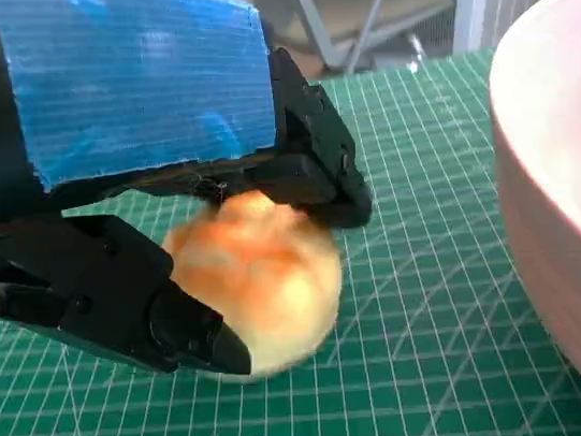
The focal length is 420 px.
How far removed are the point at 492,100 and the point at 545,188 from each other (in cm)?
3.1

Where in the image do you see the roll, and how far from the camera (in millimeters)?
(264,272), 142 millimeters

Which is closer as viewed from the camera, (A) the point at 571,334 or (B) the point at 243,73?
(B) the point at 243,73

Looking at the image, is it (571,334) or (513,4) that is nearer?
(571,334)

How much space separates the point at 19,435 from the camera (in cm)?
16.3

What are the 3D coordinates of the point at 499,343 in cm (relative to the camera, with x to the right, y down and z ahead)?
(7.8, 4.7, 15.9)

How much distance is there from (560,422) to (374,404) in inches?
2.29

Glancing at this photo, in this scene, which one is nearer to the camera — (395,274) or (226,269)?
(226,269)

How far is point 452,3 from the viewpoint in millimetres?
1239

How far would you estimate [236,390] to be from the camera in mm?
163

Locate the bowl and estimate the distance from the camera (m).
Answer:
(564, 175), 0.156 m

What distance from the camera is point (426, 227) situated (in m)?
0.206

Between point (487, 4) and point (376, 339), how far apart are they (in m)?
1.439

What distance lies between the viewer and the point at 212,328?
112mm

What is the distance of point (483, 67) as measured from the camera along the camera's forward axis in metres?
0.304

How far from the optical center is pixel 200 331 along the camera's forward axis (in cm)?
10.5

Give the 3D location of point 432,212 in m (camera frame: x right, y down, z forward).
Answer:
(0.070, -0.003, 0.212)

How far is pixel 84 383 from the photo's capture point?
17.5 cm

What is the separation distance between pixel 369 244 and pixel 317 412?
8.3 centimetres
